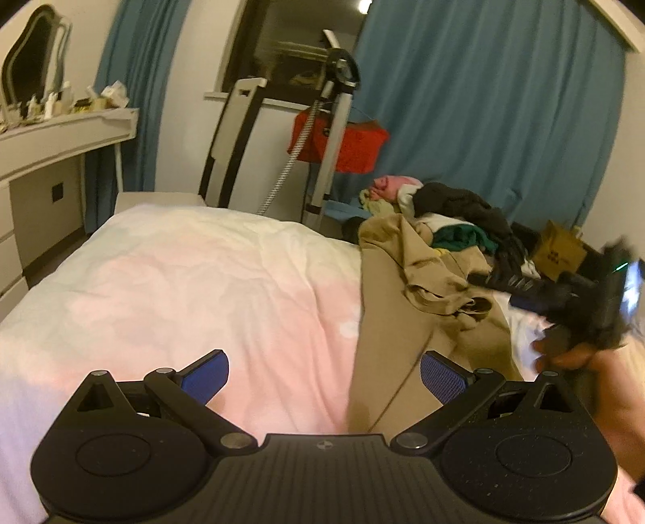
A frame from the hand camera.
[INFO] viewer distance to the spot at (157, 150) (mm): 1340
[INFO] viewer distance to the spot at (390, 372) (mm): 277
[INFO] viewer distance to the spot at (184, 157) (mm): 1389
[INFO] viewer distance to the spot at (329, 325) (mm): 318
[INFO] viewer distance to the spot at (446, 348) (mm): 318
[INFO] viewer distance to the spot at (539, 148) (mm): 1183
